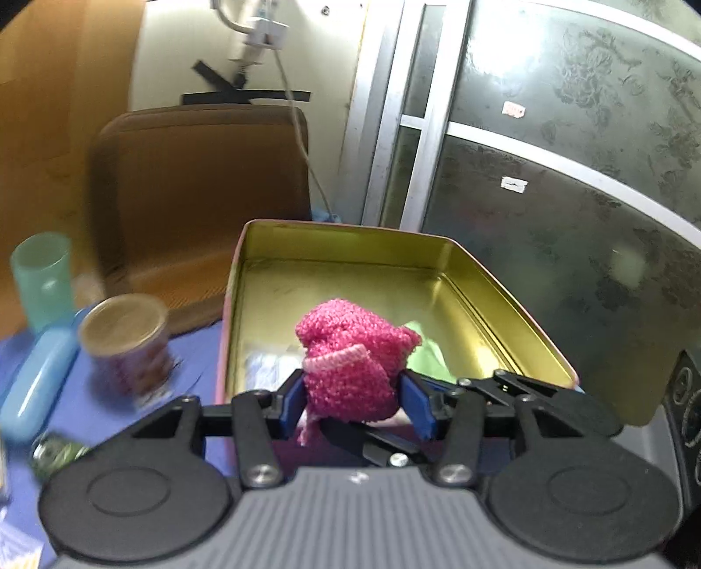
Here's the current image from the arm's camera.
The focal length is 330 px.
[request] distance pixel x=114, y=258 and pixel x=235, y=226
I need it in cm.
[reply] 19.2 centimetres
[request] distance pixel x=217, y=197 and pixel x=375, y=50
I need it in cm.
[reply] 40.5 centimetres
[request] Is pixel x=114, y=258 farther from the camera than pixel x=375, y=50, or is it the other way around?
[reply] Pixel x=375, y=50 is farther.
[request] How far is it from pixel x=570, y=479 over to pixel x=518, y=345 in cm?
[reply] 31.6 centimetres
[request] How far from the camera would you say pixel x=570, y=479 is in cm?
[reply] Depth: 5.0 centimetres.
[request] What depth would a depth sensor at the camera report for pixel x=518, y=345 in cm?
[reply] 33.5 centimetres from the camera.
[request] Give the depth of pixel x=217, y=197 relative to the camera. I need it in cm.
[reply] 42.1 centimetres or so.
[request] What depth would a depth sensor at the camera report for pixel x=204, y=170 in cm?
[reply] Looks like 38.9 centimetres.
